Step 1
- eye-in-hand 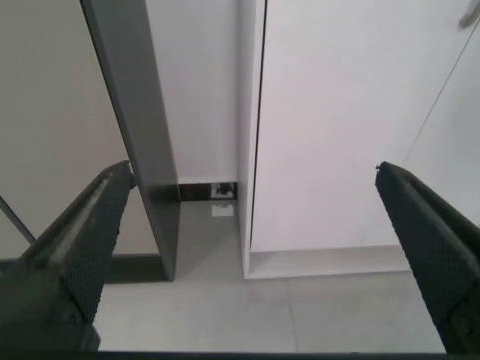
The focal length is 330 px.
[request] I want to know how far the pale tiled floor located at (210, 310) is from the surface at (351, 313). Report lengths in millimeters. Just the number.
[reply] 343
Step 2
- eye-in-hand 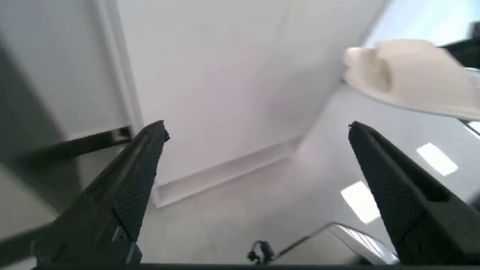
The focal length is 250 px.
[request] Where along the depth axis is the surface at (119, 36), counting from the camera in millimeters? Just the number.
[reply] 331
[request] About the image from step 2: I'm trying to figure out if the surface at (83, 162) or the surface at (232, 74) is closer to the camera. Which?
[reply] surface at (232, 74)
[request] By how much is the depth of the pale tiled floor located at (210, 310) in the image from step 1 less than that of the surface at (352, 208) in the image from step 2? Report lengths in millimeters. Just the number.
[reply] 128
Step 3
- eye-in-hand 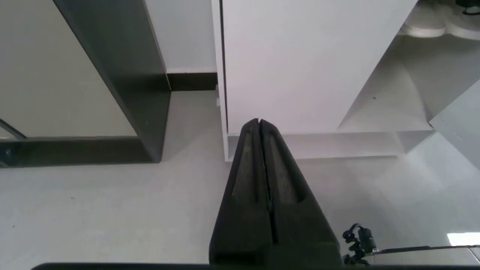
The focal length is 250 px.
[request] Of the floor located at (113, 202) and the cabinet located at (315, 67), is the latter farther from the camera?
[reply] no
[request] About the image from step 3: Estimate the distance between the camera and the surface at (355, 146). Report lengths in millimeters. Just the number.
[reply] 718
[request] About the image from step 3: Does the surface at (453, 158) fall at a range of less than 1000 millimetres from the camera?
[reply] yes
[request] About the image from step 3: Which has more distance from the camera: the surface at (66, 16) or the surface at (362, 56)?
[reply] surface at (362, 56)
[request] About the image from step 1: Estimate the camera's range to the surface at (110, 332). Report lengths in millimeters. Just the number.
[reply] 740
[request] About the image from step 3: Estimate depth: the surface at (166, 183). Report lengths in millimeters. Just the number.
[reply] 695
